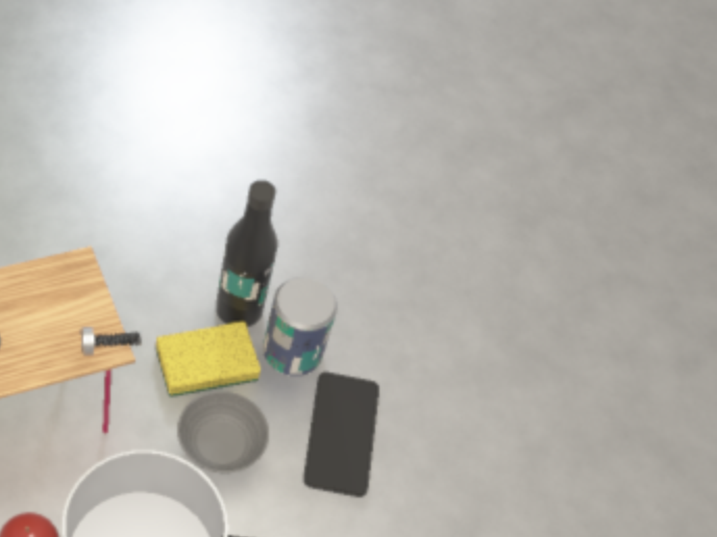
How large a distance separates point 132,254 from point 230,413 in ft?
0.849

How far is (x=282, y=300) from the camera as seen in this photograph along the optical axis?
57.93 inches

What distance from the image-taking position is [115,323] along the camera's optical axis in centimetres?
134.1

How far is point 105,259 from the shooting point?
5.226 ft

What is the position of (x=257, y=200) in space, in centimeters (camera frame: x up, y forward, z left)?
(7.3, 139.6, 11.0)

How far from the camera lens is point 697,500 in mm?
1549

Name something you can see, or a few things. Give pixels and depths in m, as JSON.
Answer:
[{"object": "phone", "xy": [342, 436], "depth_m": 1.500}, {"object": "bowl", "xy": [224, 431], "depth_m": 1.478}, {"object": "can", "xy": [299, 325], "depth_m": 1.457}]

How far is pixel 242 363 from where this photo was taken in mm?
1513

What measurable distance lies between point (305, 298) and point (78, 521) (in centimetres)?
35.9

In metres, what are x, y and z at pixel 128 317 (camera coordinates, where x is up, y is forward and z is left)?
(-0.060, 1.549, 0.280)

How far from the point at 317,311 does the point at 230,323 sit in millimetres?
145

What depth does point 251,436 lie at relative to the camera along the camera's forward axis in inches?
58.08

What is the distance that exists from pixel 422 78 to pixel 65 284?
71.8 centimetres

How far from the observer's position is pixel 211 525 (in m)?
1.378

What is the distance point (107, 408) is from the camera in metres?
1.406
